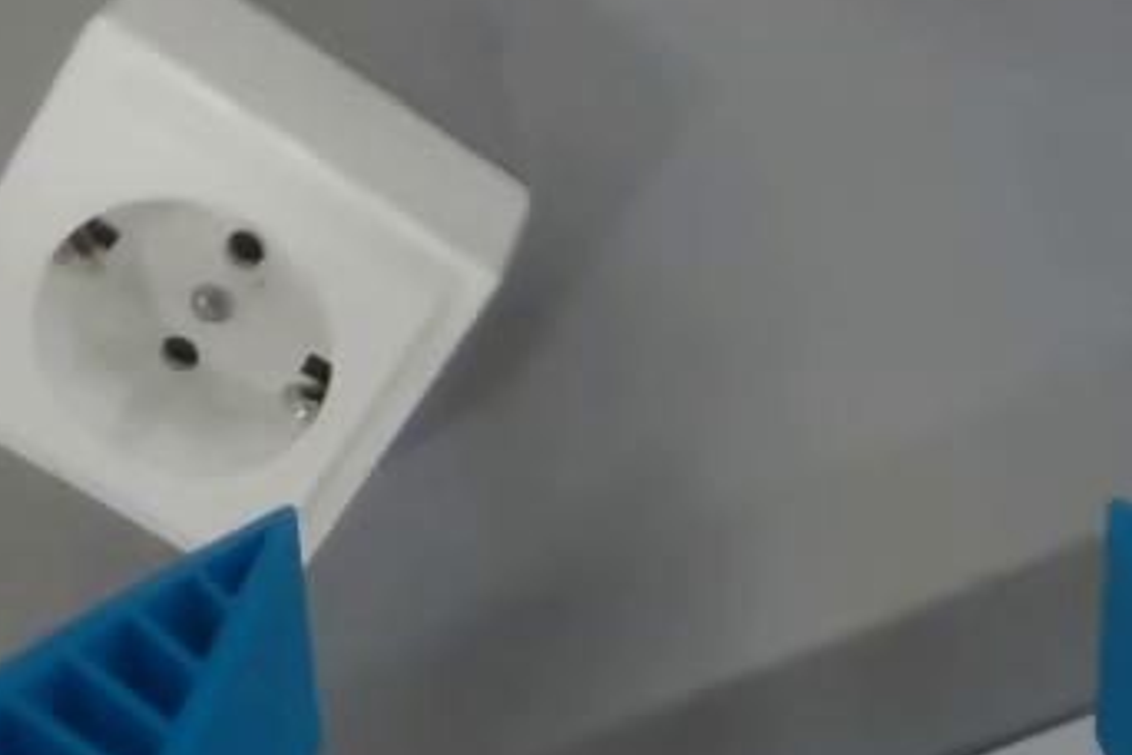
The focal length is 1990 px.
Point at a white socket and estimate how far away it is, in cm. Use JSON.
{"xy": [230, 256], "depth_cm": 28.3}
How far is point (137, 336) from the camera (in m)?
0.284
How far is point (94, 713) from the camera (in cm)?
12.4
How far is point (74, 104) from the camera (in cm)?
25.9
